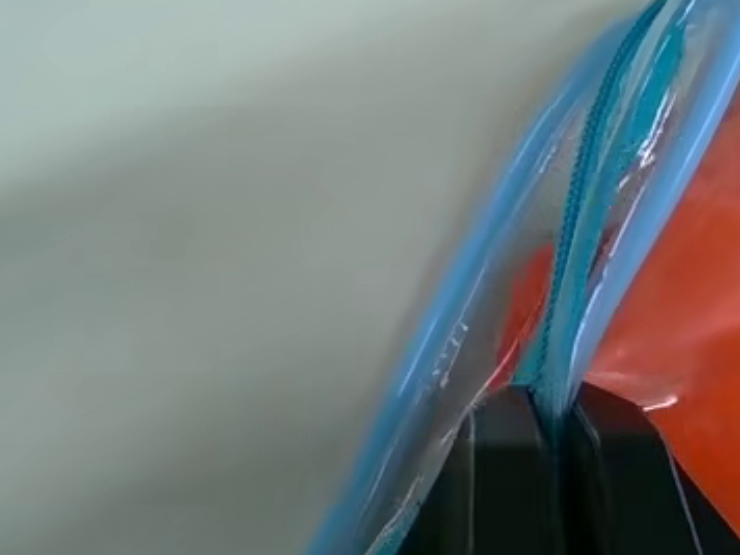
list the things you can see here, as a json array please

["clear plastic pouch with blue edging", "teal zipper", "black gripper jaws", "red-orange glossy material", "pale surface"]

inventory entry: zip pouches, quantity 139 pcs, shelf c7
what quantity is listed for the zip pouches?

the listed quantity is 139 pcs.

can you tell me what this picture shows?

it's a close-up of black gripper jaws at the zipper of a clear plastic pouch with blue edging, with something red-orange showing next to it and a pale surface behind.

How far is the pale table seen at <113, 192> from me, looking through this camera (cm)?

~14.6 cm

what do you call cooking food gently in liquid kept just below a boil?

simmering

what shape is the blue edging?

it's a long, thin, gently curved strip.

